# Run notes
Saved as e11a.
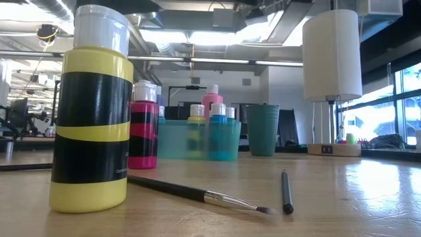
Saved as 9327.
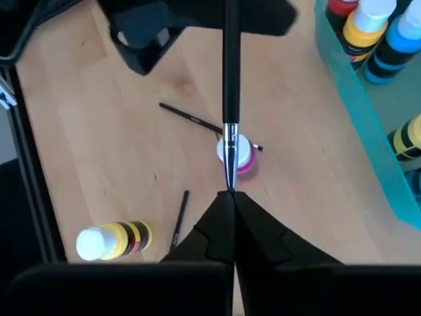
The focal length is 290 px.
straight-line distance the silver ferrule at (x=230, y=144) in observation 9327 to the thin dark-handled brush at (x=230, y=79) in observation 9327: 23 mm.
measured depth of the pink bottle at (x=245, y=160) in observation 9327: 232 mm.
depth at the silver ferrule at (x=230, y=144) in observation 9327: 103 mm.
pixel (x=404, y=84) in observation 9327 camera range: 309 mm.
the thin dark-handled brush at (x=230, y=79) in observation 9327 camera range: 98 mm.
